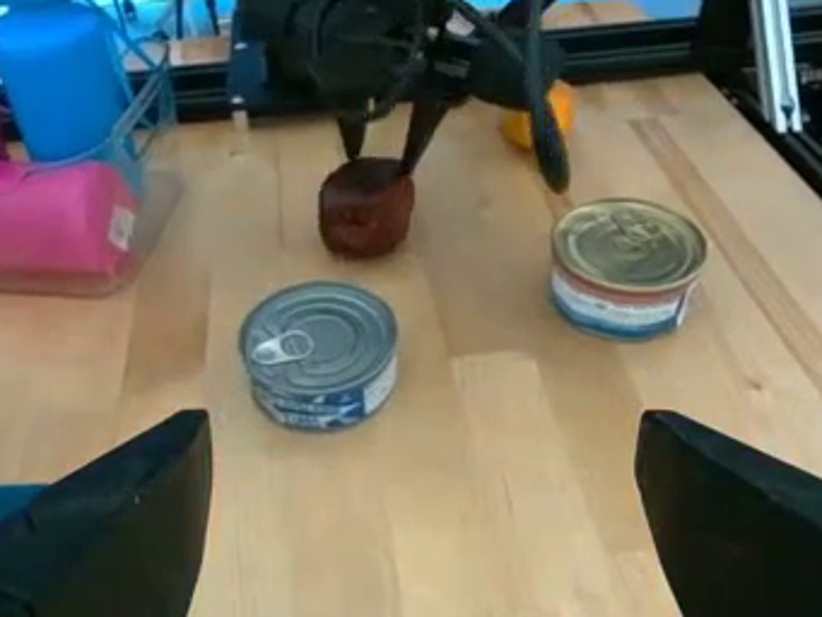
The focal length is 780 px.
the tuna can at (630, 249) observed depth (mm) ... 446
the tuna can at (630, 249) - width (mm) ... 79
